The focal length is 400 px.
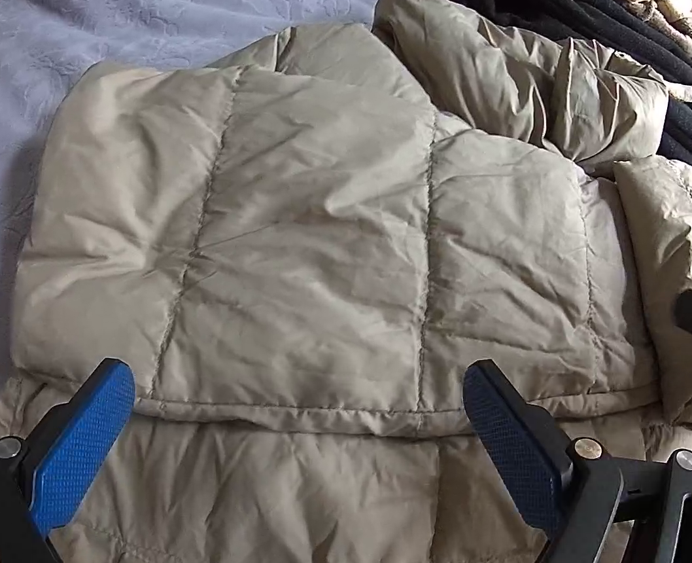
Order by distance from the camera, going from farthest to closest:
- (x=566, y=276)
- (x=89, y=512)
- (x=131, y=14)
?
1. (x=131, y=14)
2. (x=566, y=276)
3. (x=89, y=512)

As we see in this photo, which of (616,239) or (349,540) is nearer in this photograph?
(349,540)

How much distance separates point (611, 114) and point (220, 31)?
0.285m

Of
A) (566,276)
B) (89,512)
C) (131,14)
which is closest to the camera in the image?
(89,512)

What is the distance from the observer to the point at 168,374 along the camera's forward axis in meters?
0.134

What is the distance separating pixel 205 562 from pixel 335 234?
140mm

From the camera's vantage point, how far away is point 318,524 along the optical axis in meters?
0.131

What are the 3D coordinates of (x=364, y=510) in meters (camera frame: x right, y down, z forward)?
(0.009, 0.087, 0.136)

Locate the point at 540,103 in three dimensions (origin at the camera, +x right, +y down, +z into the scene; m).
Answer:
(0.119, -0.101, 0.203)

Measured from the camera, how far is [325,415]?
0.137 metres

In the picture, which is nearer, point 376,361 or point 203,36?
point 376,361

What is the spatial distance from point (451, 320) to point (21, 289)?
7.05 inches

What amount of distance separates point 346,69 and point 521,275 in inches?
5.26

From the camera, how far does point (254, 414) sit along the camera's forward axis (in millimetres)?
136

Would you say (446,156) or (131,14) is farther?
(131,14)

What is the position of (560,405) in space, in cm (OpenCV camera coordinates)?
(9.6, 5.6, 15.5)

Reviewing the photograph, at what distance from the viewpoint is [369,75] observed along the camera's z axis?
191 mm

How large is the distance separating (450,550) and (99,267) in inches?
7.24

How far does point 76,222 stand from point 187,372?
0.080 meters

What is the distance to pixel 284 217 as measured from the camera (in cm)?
15.8

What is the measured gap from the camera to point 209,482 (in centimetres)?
13.2

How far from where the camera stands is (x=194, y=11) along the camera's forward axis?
258mm

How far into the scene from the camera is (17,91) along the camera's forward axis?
0.204 meters
